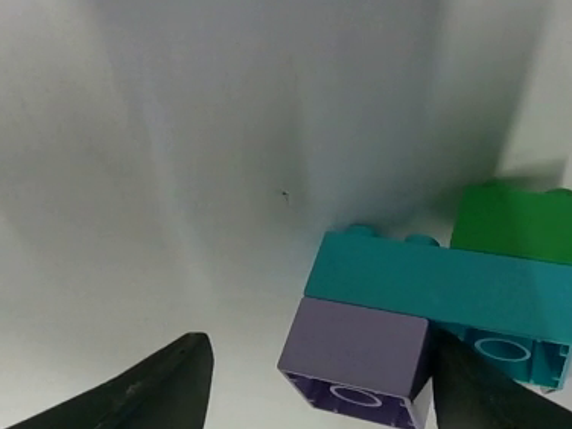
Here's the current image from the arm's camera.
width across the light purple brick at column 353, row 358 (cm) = 3
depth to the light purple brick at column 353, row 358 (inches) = 5
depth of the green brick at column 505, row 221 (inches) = 6
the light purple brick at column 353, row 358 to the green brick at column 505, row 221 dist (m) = 0.05
